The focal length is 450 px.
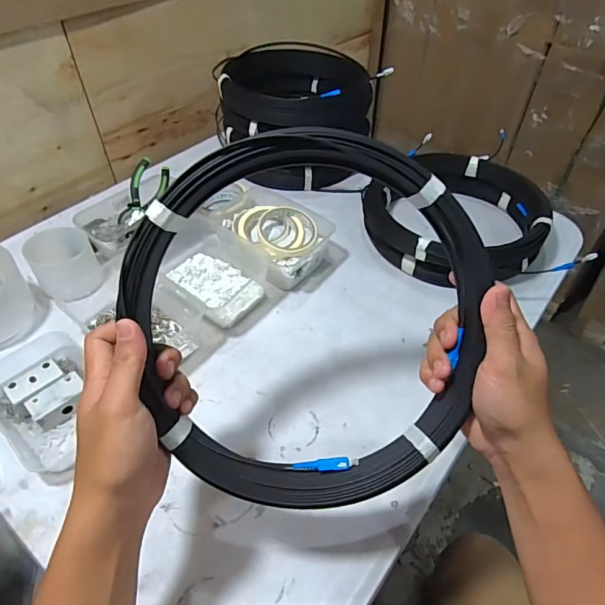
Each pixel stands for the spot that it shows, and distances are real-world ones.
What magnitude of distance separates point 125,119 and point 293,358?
67.4 cm

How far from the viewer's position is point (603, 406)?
1339 mm

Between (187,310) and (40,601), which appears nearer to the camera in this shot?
(40,601)

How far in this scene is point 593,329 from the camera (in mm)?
1467

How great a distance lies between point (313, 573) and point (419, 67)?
141.8cm

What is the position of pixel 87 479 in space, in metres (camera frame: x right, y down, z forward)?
(-0.134, 0.110, 0.278)

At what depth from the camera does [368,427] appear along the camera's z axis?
1.690 feet

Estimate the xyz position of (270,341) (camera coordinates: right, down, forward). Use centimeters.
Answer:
(-4.3, 5.4, 60.9)

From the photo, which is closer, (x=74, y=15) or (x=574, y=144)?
(x=74, y=15)

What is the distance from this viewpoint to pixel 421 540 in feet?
3.585

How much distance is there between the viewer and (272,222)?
0.696 meters

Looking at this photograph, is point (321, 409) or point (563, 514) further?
point (321, 409)

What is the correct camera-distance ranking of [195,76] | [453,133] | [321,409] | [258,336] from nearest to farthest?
[321,409]
[258,336]
[195,76]
[453,133]

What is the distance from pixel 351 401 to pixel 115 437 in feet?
1.055

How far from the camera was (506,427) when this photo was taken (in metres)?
0.312

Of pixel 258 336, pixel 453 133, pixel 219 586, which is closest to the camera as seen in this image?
pixel 219 586

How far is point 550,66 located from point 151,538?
134.4 cm

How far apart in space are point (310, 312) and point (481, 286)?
0.340 m

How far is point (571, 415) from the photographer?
1.296m

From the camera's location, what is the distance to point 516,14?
44.35 inches

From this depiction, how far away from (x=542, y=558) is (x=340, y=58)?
34.95 inches

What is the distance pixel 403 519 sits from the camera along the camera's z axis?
44.4 cm

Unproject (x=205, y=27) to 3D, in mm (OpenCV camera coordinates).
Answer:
(-210, -592, 968)
